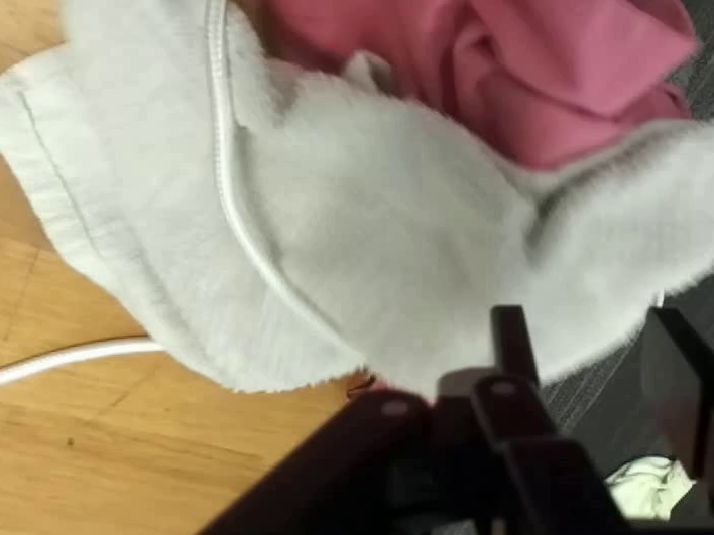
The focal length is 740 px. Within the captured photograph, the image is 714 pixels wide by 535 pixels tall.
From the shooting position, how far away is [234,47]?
10.19 inches

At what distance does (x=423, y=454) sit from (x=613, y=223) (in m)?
0.133

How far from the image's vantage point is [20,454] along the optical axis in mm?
369

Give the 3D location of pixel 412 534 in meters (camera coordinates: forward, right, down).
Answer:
(0.120, 0.009, 0.043)

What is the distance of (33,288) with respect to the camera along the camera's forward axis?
338 millimetres

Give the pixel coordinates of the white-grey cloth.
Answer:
(382, 220)

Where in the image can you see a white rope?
[220, 69]

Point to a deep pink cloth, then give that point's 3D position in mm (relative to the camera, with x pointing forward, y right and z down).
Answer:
[494,17], at (257, 49, -89)

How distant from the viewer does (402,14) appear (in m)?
0.281

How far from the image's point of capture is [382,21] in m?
0.286

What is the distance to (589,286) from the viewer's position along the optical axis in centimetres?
21.9

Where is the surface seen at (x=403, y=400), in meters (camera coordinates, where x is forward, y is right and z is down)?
(0.121, 0.008, 0.022)

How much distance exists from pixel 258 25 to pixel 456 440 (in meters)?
0.232

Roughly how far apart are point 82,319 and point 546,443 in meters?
0.287

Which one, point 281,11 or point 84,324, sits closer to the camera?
point 281,11

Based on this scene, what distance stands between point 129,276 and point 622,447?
61.44 inches

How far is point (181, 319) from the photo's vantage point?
0.318m

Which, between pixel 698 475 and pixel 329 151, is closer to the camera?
pixel 698 475

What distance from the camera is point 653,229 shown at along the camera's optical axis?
0.221 meters

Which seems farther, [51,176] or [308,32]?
[51,176]
